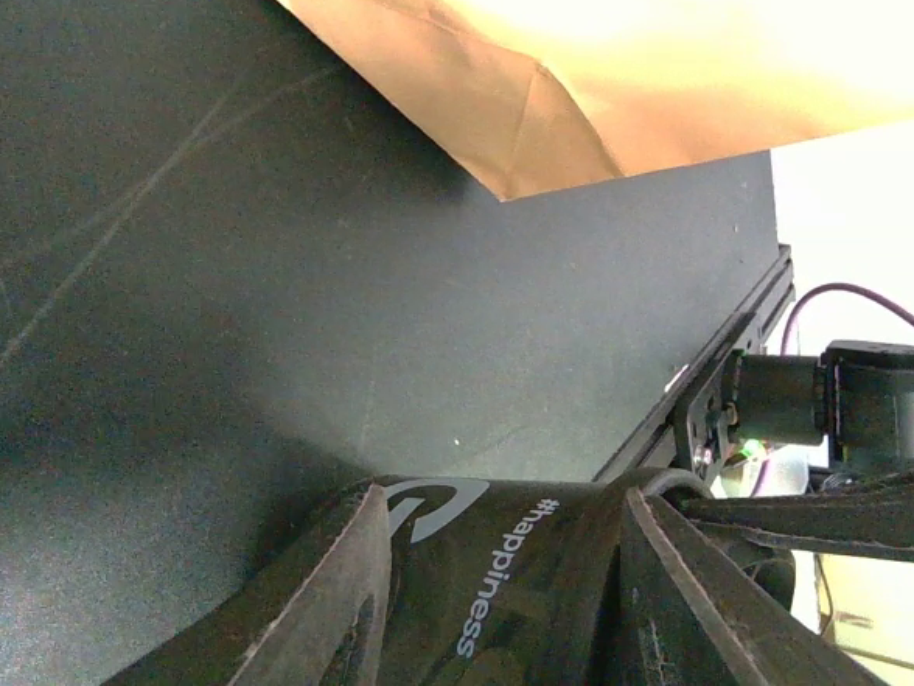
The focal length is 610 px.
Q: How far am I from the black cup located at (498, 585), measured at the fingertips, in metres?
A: approximately 0.014 m
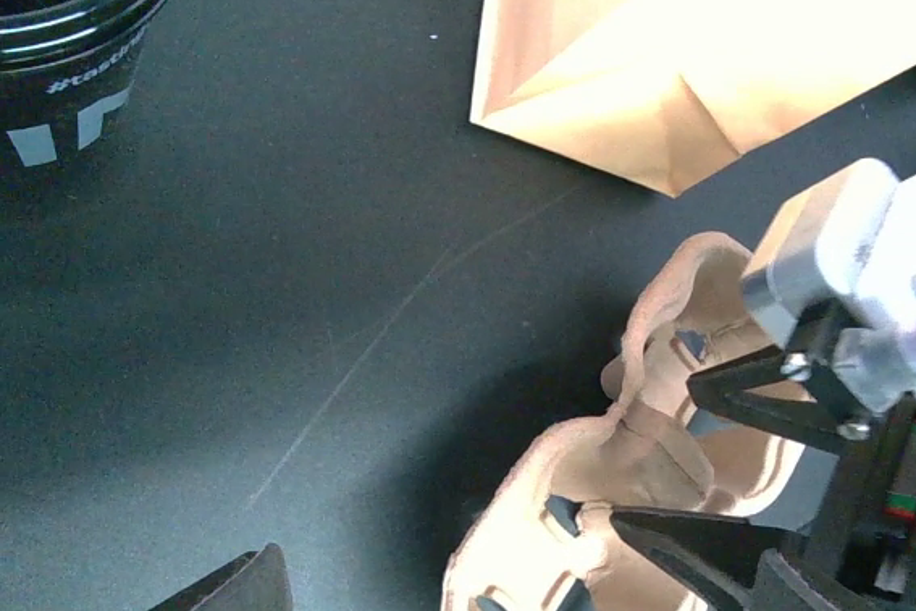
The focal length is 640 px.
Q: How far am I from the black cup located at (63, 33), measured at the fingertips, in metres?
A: approximately 0.118 m
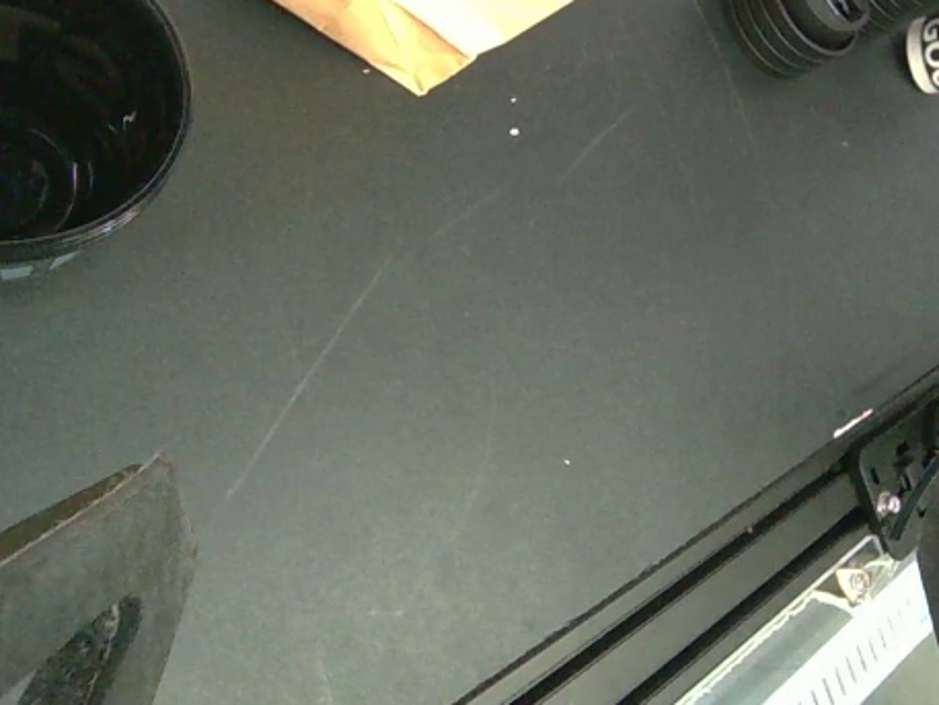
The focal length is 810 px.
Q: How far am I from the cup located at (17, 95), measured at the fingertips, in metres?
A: approximately 0.258 m
